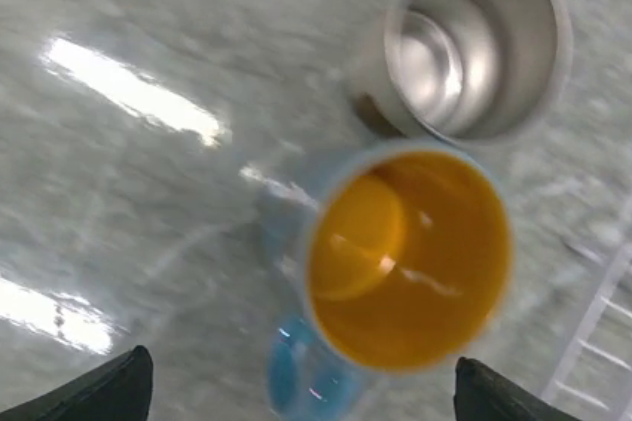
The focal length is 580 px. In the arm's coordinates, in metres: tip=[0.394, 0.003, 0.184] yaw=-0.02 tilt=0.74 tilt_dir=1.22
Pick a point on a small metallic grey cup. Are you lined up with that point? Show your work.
Small metallic grey cup: at (464, 63)
Going straight down, the gripper lands at: (226, 273)
Error right in the picture ≈ 0.125 m
Error up in the picture ≈ 0.111 m
Picture right, in the arm's axes = (cos(yaw), sin(yaw)) = (cos(-0.02), sin(-0.02)) = (1.000, -0.020)
Picture up, in the arm's axes = (-sin(yaw), cos(yaw)) = (0.020, 1.000)
Move = error right * picture right + error up * picture up = 0.125 * (1.000, -0.020) + 0.111 * (0.020, 1.000) = (0.127, 0.108) m
Target = tip + move = (0.394, 0.003) + (0.127, 0.108) = (0.521, 0.111) m
Distance to move = sqrt(0.127^2 + 0.108^2) = 0.167 m
Lined up (within 0.02 m)? 0.167 >= 0.02, so no
